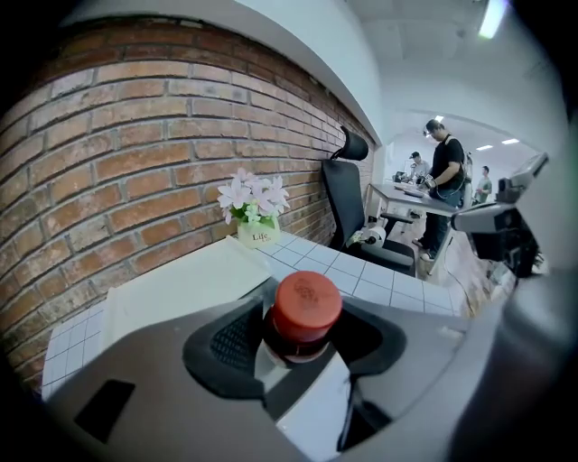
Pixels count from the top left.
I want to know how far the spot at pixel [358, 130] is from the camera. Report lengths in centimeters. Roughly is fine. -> ~115 cm
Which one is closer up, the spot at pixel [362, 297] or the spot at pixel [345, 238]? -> the spot at pixel [362, 297]
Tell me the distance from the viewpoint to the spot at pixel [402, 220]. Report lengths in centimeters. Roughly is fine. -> ~85 cm
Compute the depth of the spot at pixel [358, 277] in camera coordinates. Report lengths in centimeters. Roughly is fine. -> ~26 cm
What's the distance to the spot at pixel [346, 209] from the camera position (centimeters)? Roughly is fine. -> ~78 cm
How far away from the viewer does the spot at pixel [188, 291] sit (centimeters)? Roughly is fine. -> ~14 cm
